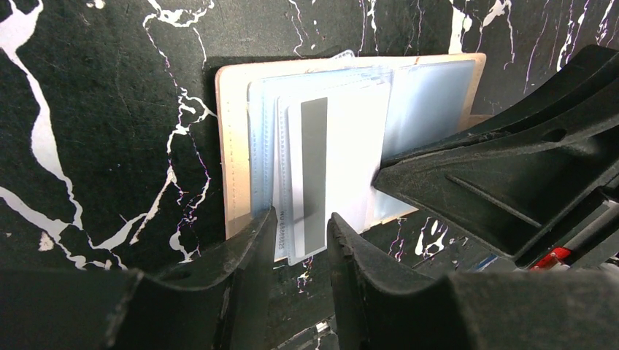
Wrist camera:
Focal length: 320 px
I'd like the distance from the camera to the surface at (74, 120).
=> 10.0 centimetres.
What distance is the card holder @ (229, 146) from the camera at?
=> Roughly 12.6 centimetres.
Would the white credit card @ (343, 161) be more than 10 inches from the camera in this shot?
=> No.
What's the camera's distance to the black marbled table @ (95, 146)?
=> 10.6 centimetres.
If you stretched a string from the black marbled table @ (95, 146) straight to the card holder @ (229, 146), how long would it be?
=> About 4.6 centimetres.
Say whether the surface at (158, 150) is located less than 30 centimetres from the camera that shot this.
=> Yes.
